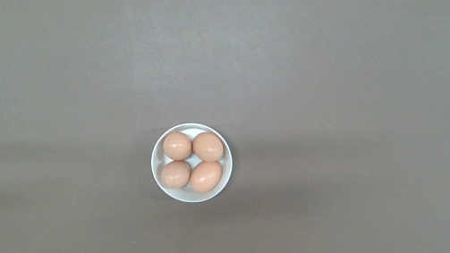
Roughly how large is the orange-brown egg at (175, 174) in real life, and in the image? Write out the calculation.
True span ~ 4.2 cm
Edge pixels: (160, 174), (189, 174)
Span in the image = 189 - 160 = 29 px
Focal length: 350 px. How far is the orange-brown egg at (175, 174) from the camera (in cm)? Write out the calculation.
Depth = focal length * true span / span in the image = 350 * 4.2 / 29 = 50.7 cm
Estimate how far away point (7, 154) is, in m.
0.557
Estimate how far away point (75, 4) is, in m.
0.519
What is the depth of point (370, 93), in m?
0.534
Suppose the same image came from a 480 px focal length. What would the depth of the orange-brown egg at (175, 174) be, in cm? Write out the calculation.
Depth = focal length * true span / span in the image = 480 * 4.2 / 29 = 69.5 cm
